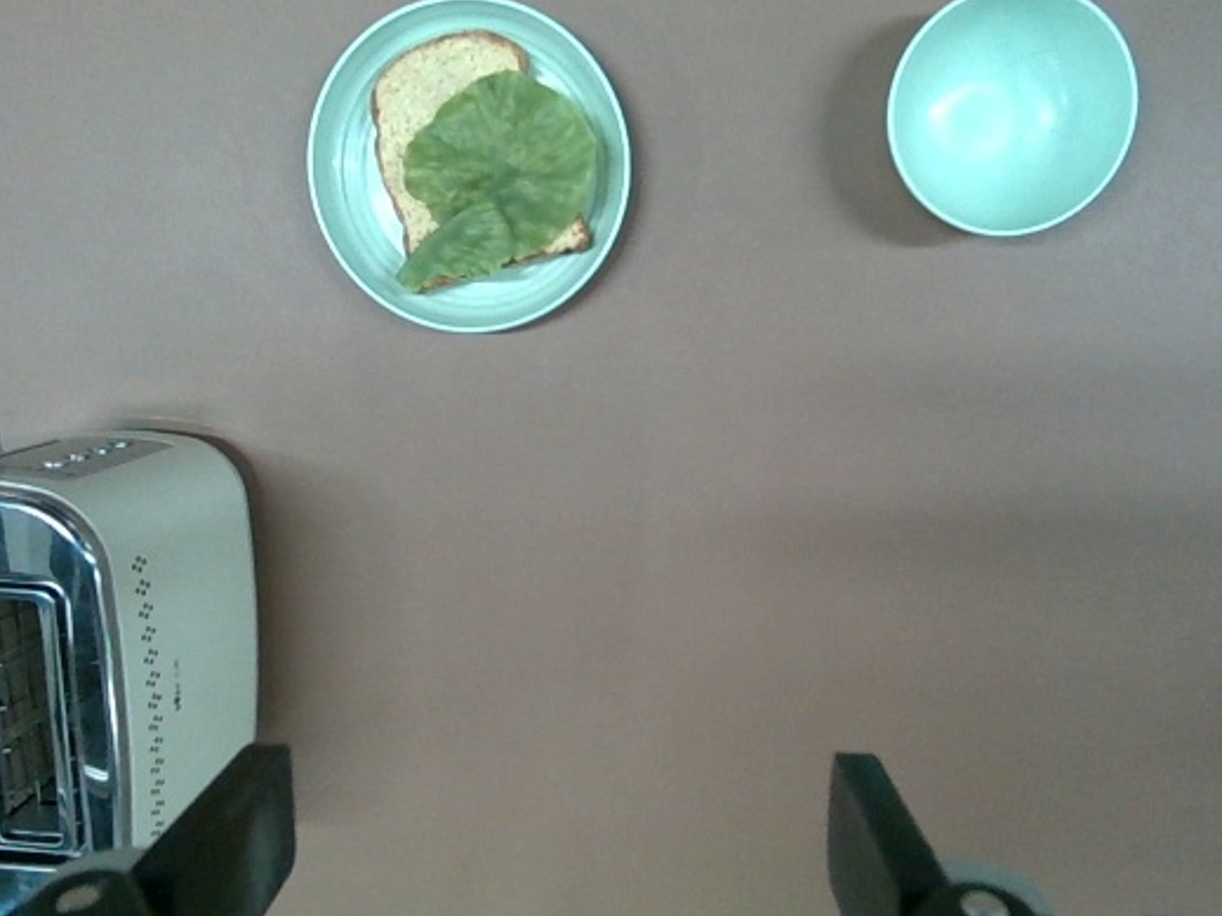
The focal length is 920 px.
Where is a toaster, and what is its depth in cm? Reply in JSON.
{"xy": [62, 669], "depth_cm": 47.7}
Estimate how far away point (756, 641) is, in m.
0.626
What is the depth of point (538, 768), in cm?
65.6
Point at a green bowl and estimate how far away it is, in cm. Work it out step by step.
Pixel: (1013, 104)
Opposite edges: (888, 109), (1138, 109)
Span in the image = 1138 − 888 = 250 px
True span ≈ 13.3 cm
Distance from the camera = focal length × true span ÷ span in the image = 920 × 13.3 ÷ 250 = 48.9 cm
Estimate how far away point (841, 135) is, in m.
0.561
